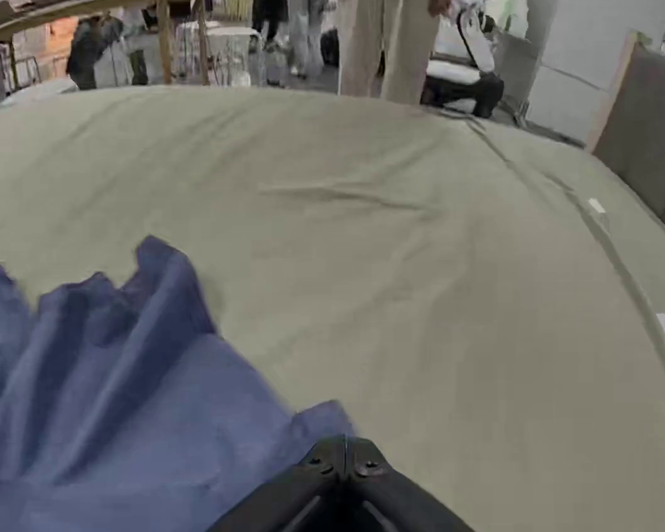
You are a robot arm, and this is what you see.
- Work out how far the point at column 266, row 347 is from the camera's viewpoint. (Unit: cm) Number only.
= 24.6
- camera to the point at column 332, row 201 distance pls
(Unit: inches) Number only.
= 15.7
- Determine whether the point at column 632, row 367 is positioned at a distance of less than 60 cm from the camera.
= yes
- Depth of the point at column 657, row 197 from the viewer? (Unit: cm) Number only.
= 53.6
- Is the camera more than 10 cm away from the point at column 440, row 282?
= yes
